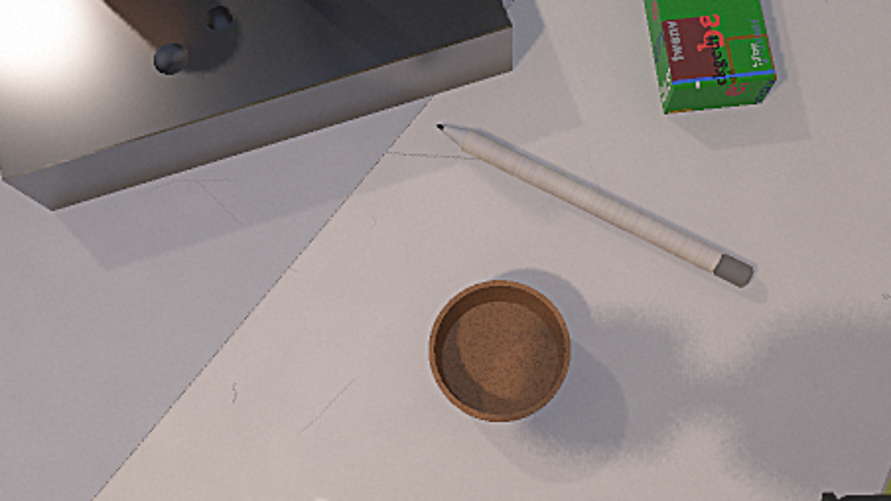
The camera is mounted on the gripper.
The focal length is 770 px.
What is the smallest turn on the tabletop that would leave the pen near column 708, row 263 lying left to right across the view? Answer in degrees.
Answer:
approx. 29°
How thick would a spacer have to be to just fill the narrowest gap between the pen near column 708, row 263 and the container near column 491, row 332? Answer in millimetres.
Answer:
approx. 34 millimetres
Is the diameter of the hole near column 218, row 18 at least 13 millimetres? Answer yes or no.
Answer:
no
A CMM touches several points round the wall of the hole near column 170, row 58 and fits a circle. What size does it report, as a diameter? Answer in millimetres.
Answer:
approx. 10 millimetres
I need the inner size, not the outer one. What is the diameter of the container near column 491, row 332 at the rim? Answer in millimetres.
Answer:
approx. 36 millimetres
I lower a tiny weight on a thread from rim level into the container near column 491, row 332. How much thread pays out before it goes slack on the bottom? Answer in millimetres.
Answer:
approx. 14 millimetres
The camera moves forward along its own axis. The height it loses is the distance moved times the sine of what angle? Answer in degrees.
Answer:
approx. 72°
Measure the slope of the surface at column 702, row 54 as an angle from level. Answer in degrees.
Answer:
approx. 0°
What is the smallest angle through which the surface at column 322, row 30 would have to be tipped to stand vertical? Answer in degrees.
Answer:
approx. 90°
